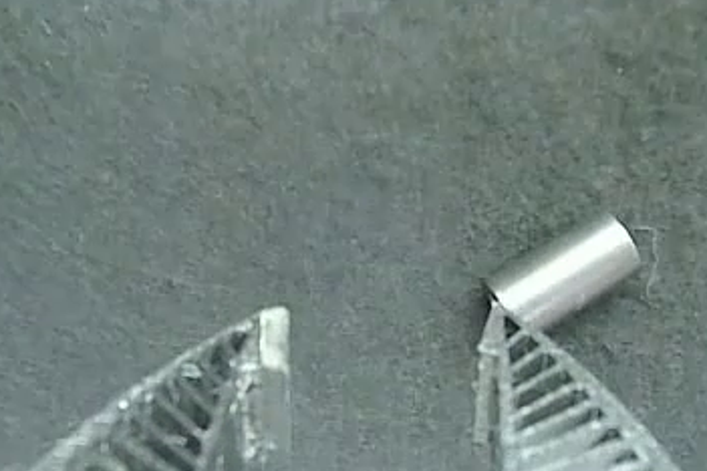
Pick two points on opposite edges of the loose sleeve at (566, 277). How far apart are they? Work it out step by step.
True size ~ 1.6 cm
Endpoints: (549, 245), (582, 306)
Size in the image = sqrt((582 - 549)**2 + (306 - 245)**2) = 69 px
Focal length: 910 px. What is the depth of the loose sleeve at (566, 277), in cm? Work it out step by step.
Depth = focal length * true size / size in the image = 910 * 1.6 / 69 = 21.1 cm
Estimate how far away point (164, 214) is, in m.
0.21
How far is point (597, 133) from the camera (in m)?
0.22
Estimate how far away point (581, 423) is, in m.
0.10
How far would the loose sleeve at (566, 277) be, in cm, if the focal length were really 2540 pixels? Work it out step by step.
Depth = focal length * true size / size in the image = 2540 * 1.6 / 69 = 58.9 cm
